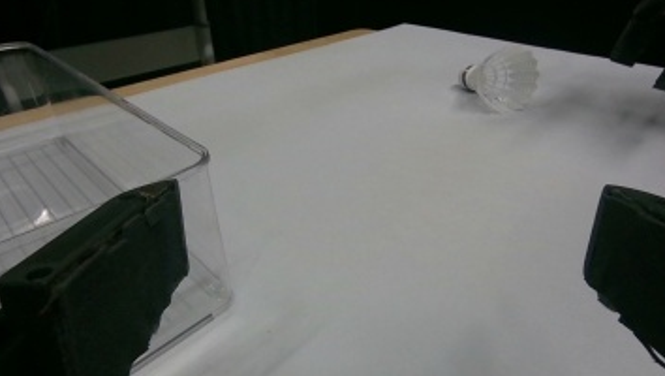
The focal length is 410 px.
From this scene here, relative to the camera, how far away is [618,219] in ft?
0.248

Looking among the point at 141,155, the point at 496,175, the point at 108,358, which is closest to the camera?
the point at 108,358

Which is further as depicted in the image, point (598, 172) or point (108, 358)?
point (598, 172)

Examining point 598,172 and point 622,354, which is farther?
point 598,172

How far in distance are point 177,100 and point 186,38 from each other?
4.461 ft

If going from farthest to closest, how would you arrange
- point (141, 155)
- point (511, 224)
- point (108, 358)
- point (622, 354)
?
point (511, 224) → point (141, 155) → point (622, 354) → point (108, 358)

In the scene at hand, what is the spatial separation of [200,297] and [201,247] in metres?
0.029

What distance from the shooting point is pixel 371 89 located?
1.424ft

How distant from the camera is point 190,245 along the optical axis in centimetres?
15.9

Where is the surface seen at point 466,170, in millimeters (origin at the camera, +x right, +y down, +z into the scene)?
(99, -13, 295)

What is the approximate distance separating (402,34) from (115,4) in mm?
1284

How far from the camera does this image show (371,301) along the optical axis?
194mm

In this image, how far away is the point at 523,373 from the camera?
0.162 metres

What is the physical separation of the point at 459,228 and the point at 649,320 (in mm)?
169

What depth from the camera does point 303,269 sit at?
0.211 metres

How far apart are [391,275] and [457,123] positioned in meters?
0.203

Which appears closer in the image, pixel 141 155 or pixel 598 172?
pixel 141 155

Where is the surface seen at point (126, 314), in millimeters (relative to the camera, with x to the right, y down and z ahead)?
(-35, 22, 71)

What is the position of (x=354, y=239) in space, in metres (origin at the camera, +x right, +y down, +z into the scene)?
(0.012, 0.029, 0.230)

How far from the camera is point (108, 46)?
1.507 metres

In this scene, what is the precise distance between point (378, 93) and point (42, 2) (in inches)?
59.22

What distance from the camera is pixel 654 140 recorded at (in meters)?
0.337

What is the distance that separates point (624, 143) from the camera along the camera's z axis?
1.084 ft
